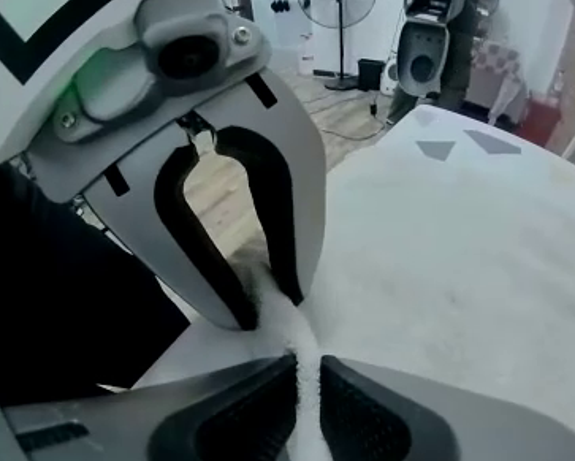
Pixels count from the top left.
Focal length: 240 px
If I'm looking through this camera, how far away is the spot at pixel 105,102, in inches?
3.2 in

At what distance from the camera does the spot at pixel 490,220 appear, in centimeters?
16.2 cm

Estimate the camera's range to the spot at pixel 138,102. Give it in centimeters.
8.7 cm

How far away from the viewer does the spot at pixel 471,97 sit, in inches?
64.3 in

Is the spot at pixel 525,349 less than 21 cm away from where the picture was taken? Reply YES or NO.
YES

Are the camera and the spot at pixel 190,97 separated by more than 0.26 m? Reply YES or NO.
NO

